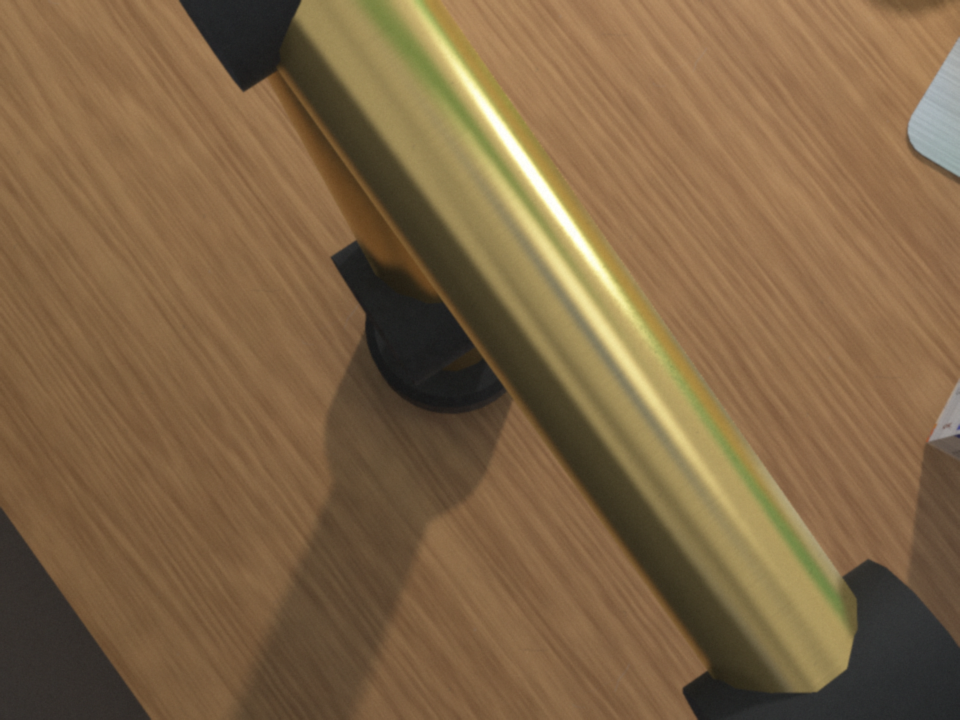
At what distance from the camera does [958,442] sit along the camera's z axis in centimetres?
61.3

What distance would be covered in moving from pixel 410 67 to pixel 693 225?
34.1 cm

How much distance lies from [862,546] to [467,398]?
183mm

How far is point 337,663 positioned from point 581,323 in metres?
0.33

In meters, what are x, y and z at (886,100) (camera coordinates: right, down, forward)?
(0.182, -0.116, 0.665)

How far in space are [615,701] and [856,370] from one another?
0.18 m

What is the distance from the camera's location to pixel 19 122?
2.175 ft

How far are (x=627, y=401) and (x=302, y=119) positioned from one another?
4.70 inches

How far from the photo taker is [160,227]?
65.7 centimetres

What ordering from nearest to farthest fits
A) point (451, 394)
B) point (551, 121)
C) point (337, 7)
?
1. point (337, 7)
2. point (451, 394)
3. point (551, 121)

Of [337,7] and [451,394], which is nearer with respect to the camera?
[337,7]

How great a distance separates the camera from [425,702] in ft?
2.07

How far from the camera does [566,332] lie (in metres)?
0.34

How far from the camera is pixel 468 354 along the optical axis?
577 mm

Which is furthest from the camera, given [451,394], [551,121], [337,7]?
[551,121]

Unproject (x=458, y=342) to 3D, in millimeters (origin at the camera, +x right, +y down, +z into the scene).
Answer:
(-7, -6, 497)

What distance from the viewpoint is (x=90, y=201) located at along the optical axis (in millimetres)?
658

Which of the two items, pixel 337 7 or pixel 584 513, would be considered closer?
pixel 337 7

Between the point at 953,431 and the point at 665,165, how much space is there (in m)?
0.17

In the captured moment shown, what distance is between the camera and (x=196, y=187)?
659mm

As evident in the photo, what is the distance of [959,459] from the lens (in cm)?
64.0

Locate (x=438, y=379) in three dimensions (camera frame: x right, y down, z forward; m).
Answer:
(-0.017, 0.008, 0.613)

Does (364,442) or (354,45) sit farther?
(364,442)
